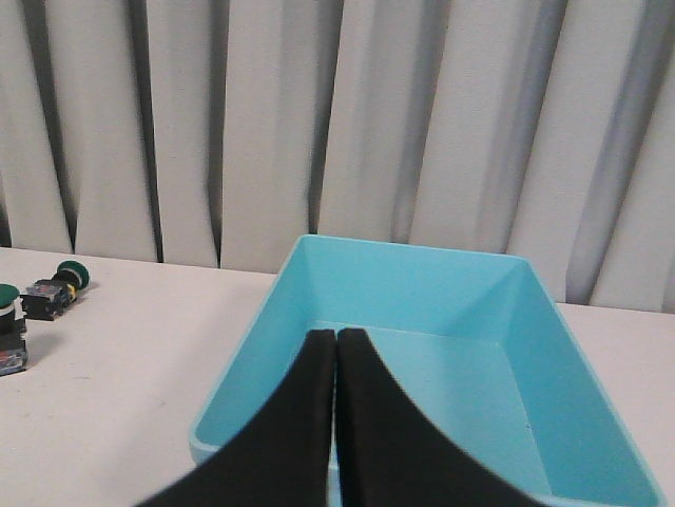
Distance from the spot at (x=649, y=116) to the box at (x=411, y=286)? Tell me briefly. I get 0.328 metres.
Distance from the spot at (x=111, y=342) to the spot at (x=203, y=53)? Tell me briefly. I get 0.333 metres.
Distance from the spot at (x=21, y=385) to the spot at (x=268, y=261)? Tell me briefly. I get 0.316 metres.
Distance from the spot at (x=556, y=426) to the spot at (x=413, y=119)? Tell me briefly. I get 0.369 metres.
